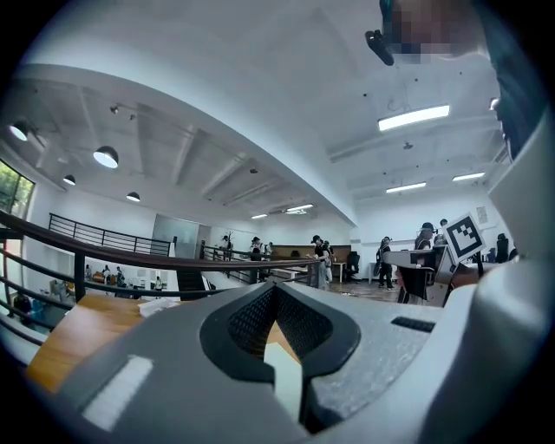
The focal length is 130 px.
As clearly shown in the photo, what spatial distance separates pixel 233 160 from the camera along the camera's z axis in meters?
3.661

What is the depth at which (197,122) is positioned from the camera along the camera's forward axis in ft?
2.988

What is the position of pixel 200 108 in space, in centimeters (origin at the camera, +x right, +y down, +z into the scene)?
(-61.5, -91.3, 79.7)

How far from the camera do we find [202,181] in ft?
16.048

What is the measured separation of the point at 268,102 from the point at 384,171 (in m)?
3.734

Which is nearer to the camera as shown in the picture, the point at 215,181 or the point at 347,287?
the point at 347,287

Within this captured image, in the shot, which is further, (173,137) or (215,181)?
(215,181)

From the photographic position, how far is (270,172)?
3.928 m

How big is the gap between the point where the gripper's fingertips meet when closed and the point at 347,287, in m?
4.488

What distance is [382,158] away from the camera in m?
2.680

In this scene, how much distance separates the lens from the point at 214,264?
2.933ft

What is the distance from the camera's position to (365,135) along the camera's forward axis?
2276mm

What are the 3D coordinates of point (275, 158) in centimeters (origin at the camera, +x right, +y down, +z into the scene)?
(0.1, -70.4, 142.6)

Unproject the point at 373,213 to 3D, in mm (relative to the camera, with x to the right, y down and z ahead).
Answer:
(3745, -204, 4303)

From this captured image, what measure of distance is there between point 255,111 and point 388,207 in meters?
5.242

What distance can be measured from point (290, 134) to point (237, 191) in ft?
13.066

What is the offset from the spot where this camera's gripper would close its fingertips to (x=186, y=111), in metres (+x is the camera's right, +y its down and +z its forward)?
(-0.756, -0.959, 0.667)

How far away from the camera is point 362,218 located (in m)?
4.541

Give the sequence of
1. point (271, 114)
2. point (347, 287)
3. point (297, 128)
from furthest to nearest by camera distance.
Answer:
point (347, 287) > point (297, 128) > point (271, 114)

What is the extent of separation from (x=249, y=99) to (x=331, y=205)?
7.965 ft

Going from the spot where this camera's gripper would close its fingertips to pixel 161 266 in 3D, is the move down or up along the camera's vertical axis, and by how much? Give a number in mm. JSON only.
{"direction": "down", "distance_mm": 244}

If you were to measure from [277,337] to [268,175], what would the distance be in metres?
4.162

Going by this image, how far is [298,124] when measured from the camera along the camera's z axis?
201.4 centimetres

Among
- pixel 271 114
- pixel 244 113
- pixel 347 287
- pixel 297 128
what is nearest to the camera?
pixel 244 113

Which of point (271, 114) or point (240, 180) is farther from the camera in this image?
point (240, 180)

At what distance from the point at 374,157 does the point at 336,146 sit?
3.610 feet

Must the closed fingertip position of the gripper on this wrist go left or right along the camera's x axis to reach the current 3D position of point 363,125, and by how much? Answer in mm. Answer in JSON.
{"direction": "right", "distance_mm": 1820}
